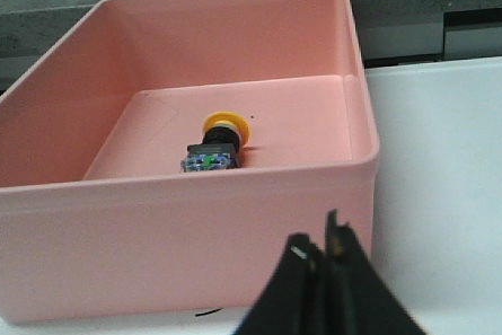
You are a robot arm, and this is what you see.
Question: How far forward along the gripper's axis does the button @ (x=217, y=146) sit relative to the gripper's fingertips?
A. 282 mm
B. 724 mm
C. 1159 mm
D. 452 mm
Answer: A.

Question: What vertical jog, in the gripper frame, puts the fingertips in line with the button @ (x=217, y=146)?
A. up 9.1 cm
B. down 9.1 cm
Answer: B.

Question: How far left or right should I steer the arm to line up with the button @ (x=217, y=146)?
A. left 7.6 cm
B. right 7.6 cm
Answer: A.

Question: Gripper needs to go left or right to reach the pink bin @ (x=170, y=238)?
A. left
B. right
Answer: A.

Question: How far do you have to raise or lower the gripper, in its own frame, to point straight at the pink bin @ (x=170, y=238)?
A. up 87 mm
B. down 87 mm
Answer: B.

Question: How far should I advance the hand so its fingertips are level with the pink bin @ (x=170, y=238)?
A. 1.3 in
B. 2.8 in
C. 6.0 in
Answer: C.

